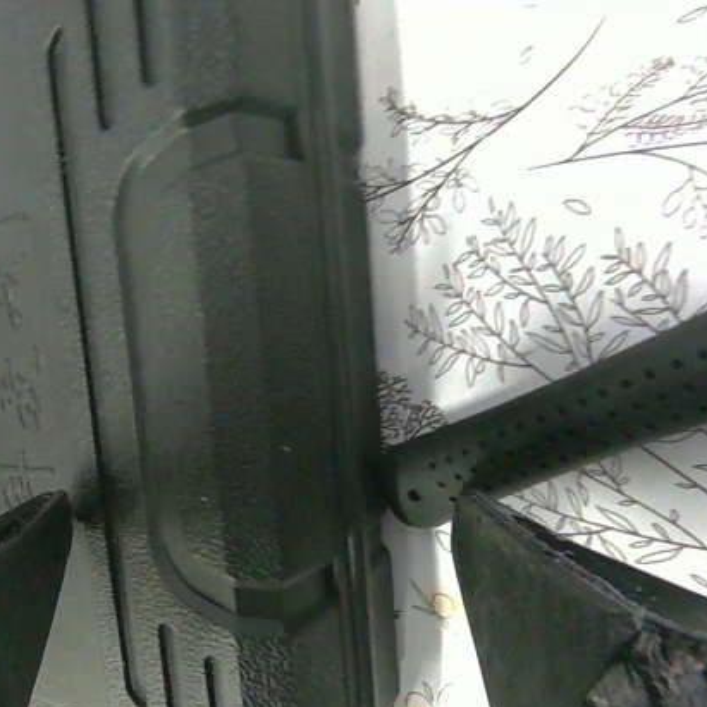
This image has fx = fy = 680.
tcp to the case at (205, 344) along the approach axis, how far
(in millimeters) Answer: 7
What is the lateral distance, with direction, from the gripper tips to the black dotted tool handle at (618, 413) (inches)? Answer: 2.7 right
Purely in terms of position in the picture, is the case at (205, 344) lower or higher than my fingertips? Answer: Higher
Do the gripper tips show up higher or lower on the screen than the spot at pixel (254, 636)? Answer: Higher
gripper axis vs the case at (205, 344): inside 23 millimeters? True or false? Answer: False
